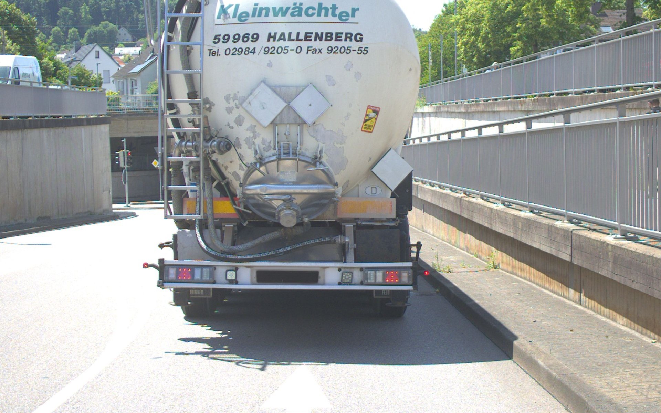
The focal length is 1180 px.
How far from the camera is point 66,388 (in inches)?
343

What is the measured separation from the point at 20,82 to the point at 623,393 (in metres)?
36.0

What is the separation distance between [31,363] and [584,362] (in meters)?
4.52

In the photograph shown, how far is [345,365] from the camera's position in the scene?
994 centimetres

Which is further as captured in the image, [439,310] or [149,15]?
[439,310]

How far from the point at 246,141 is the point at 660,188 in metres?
3.62

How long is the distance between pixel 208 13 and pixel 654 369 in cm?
502

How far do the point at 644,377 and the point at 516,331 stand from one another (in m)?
2.84

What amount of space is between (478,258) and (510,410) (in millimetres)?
12812

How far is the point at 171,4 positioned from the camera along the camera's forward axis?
10.5 metres

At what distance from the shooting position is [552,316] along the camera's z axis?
1198cm

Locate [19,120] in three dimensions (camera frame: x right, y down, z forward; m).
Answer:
(-9.73, -2.56, 37.13)

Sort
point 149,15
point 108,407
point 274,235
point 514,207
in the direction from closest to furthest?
point 108,407 < point 149,15 < point 274,235 < point 514,207

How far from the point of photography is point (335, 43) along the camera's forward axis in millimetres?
10488

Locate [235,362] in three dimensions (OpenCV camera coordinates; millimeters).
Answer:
(-789, 1364, 10090)

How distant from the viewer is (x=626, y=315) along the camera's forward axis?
36.1ft

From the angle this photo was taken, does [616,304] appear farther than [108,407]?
Yes

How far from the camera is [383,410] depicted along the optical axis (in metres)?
7.94

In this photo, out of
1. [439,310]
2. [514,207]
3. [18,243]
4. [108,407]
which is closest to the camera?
[108,407]

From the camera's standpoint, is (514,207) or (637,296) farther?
(514,207)

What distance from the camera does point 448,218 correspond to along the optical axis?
90.7 ft

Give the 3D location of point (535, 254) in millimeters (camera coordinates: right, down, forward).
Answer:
(2769, 687, 15775)

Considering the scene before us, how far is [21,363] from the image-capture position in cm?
987
